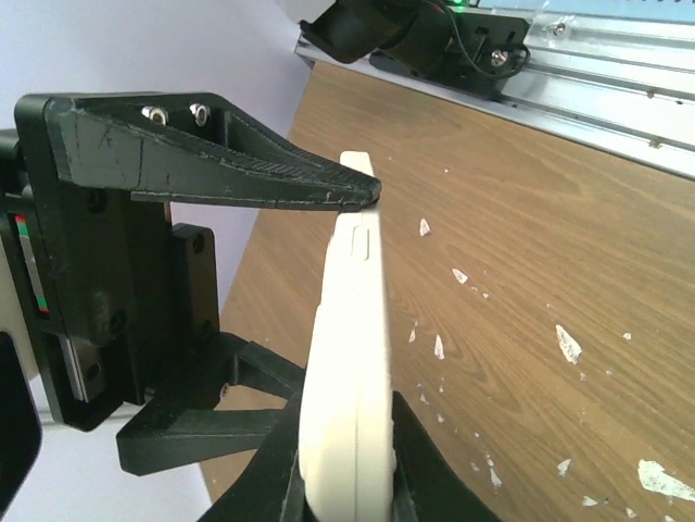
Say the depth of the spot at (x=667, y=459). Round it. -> ~10 inches.
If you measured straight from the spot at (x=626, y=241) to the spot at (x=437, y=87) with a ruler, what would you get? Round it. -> ~10 inches.
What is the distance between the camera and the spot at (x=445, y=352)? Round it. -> ~15 inches.
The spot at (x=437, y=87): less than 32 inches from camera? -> Yes.
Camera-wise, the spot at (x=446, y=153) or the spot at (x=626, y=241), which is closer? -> The spot at (x=626, y=241).
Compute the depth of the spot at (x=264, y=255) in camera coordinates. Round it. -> ~26 inches.
